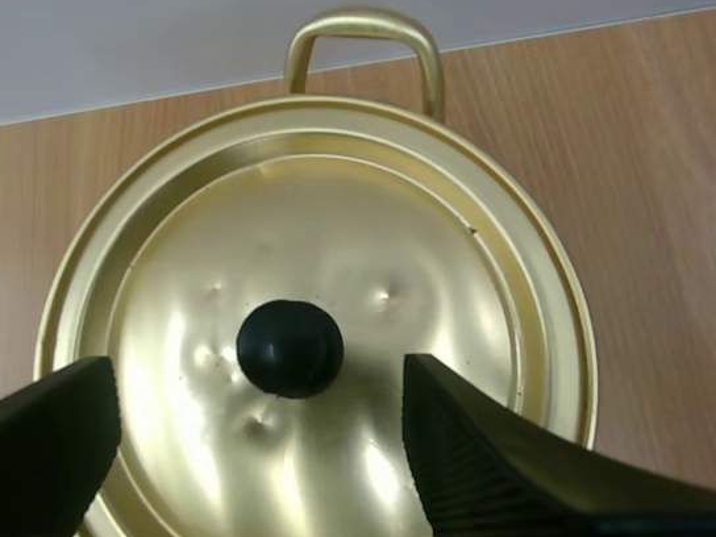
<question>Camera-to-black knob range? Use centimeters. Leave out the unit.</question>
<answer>13.1</answer>
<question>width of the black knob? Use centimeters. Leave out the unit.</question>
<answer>3.0</answer>
